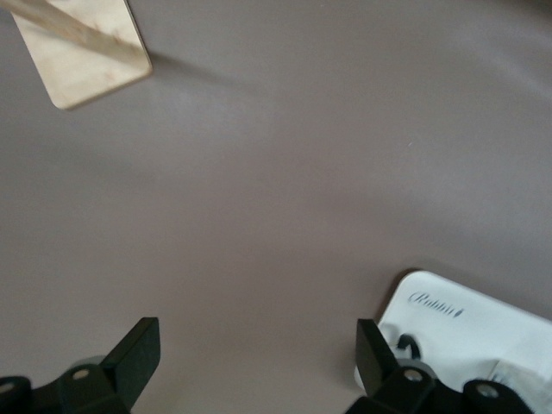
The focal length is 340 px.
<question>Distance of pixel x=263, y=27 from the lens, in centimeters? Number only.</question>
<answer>47.1</answer>
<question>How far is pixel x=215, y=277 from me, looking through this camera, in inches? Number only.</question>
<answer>21.2</answer>
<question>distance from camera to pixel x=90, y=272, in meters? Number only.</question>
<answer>0.548</answer>
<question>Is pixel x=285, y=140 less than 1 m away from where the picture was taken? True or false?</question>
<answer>True.</answer>
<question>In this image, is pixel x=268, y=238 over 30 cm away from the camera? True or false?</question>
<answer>True.</answer>
